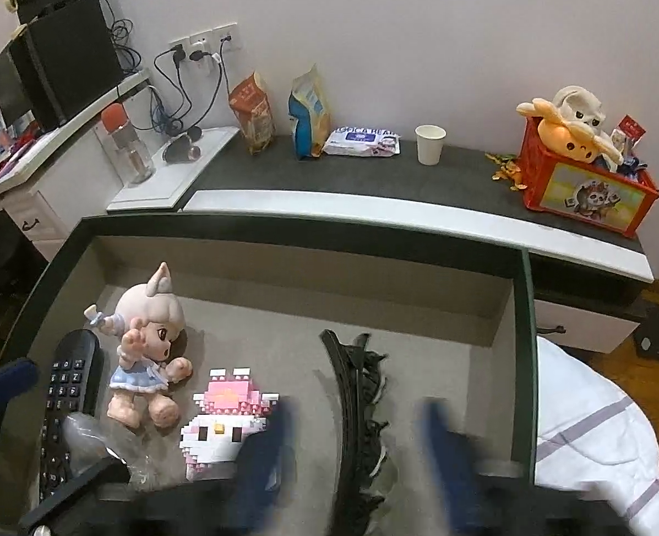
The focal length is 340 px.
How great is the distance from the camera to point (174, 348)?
0.597 ft

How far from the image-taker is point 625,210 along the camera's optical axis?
1.860ft

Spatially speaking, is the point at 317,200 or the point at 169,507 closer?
the point at 169,507

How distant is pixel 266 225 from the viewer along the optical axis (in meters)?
0.167

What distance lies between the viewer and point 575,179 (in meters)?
0.583

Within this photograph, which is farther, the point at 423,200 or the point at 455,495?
the point at 423,200

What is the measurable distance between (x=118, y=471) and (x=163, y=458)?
0.217 ft

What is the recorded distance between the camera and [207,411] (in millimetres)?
131

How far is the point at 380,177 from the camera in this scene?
793 millimetres

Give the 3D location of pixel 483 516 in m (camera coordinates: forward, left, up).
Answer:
(0.054, -0.033, -0.053)

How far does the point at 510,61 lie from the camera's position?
64.0 cm

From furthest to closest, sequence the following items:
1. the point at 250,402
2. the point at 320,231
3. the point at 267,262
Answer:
the point at 267,262 > the point at 320,231 > the point at 250,402

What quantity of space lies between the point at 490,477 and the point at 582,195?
0.783m

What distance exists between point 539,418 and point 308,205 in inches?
26.45

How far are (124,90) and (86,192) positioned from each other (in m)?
0.350

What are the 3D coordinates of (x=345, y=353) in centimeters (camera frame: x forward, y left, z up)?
(16.3, -0.8, -4.2)

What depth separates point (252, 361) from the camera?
0.173 m
